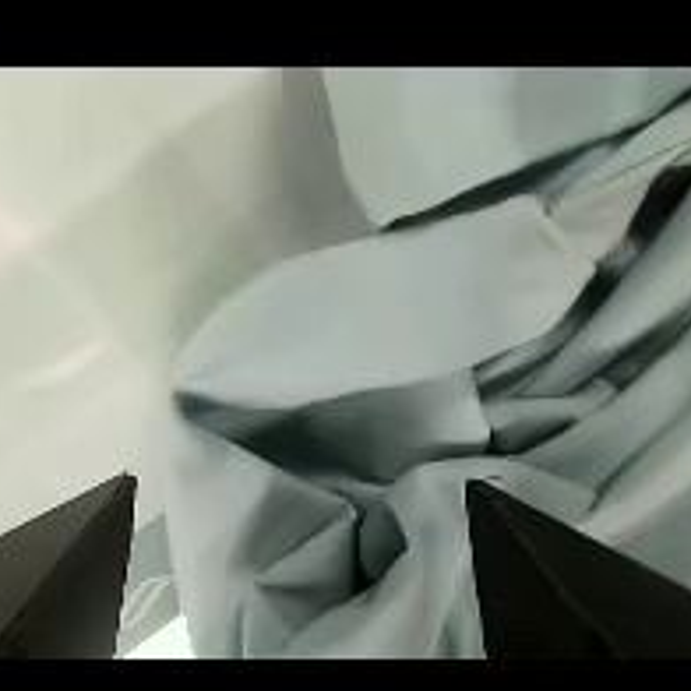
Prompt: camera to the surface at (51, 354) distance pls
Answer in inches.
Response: 8.1 in.

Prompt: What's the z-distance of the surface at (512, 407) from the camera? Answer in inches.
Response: 9.2 in.

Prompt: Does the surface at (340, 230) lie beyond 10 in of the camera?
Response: No.

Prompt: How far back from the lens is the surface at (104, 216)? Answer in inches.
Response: 7.9 in.

